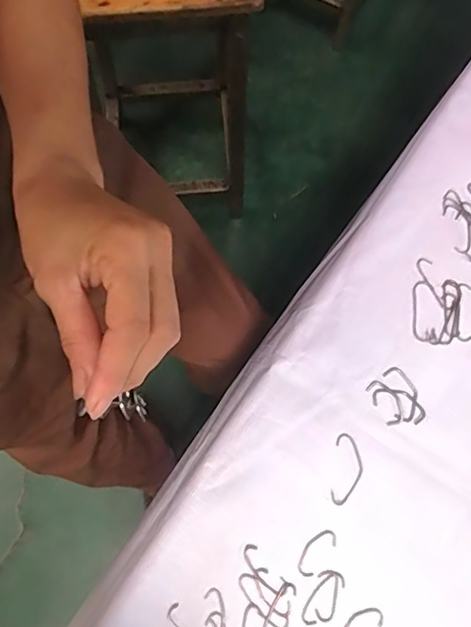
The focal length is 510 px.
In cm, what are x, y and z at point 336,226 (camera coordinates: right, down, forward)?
(24.7, -21.6, 124.8)

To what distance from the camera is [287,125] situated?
1.236m

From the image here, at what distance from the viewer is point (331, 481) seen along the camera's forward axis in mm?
352

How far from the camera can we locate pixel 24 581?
3.450 ft

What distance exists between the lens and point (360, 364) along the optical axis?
372 mm

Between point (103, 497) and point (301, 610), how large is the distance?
835 millimetres

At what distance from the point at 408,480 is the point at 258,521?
106 mm

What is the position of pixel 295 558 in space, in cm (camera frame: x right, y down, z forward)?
(3.9, 15.9, 34.2)

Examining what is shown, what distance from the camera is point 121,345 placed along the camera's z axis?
0.727ft

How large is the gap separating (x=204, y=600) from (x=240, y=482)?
0.074 m

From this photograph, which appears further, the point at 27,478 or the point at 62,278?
the point at 27,478

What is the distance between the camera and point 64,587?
1.045 metres

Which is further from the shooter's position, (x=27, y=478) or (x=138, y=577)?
(x=27, y=478)

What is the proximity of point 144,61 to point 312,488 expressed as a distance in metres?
1.204

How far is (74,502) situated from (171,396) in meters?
0.297

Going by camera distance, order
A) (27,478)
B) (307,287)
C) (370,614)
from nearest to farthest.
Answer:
(370,614), (307,287), (27,478)

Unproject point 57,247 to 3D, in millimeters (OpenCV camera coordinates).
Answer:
(-83, -31, 232)

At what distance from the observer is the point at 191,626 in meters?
0.330

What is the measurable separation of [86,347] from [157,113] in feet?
4.129

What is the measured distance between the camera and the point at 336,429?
36.1 cm

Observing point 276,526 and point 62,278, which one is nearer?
point 62,278

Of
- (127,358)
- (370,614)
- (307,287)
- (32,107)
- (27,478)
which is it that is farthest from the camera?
(27,478)

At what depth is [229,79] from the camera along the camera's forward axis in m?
0.801
